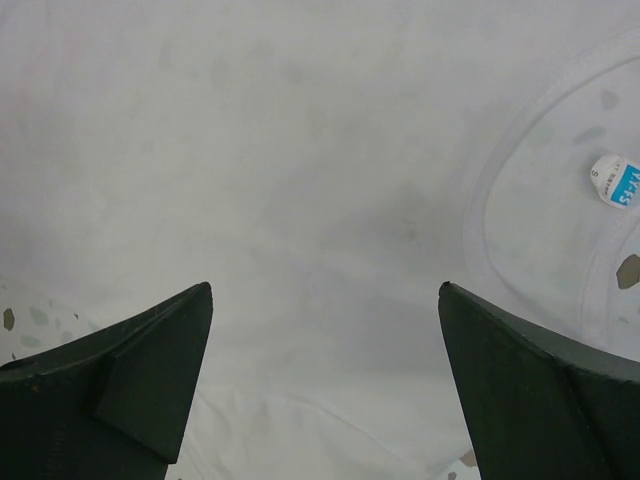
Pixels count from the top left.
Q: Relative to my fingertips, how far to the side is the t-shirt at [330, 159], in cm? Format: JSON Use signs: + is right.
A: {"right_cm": 0.3}
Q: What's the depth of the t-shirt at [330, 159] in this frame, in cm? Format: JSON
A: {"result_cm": 25.0}
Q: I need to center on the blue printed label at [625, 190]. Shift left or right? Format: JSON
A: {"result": "right"}
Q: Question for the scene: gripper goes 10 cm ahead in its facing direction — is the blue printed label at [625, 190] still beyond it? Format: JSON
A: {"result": false}
